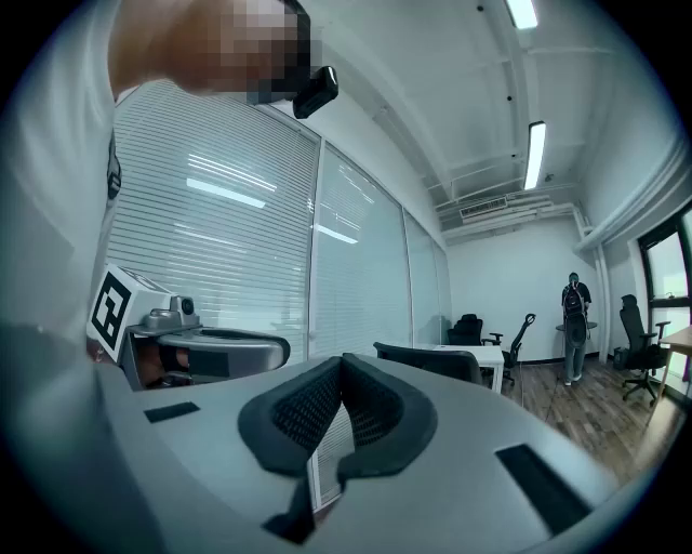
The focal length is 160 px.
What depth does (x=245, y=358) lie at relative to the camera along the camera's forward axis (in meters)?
0.108

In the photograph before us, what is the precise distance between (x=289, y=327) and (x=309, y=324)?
3.80 inches

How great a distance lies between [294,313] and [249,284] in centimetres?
22.3

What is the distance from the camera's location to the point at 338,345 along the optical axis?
2.643 ft

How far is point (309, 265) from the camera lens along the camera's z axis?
29.56 inches

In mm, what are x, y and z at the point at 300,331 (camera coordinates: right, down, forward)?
(-204, 250, 674)

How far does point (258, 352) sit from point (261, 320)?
0.537m

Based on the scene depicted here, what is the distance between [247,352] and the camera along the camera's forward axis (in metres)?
0.109

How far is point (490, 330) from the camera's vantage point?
235.1cm

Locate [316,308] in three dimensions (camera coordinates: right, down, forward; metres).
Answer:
(-0.143, 0.162, 0.743)

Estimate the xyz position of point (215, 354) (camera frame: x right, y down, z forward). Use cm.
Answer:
(-9.9, 6.1, 9.6)

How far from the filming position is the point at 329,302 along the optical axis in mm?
807

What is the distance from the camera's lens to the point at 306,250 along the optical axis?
75.3 centimetres

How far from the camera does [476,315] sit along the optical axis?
258.6 centimetres

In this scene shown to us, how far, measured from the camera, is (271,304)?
23.98 inches
